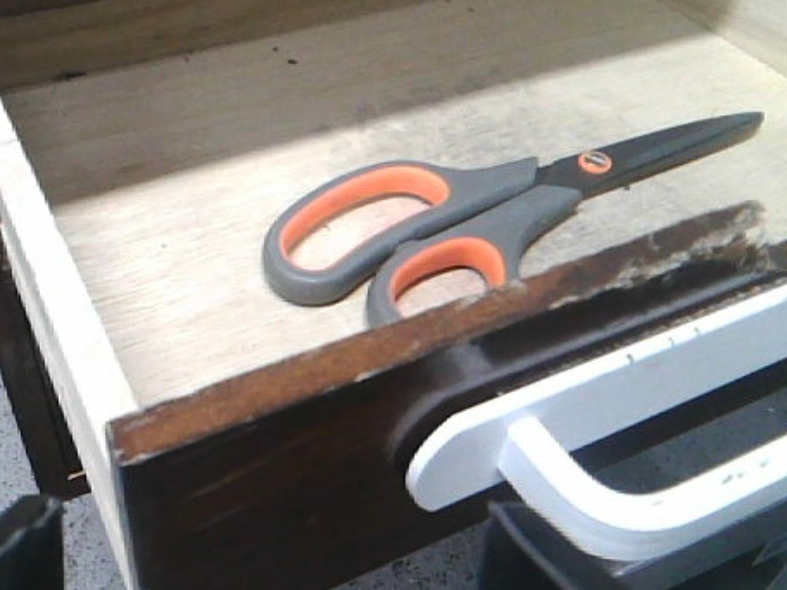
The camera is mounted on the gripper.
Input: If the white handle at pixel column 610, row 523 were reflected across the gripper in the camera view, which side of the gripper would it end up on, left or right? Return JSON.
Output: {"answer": "left"}
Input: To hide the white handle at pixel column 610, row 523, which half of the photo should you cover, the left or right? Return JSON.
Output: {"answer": "right"}
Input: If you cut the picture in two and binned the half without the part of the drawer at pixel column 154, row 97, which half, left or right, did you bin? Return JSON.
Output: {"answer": "right"}
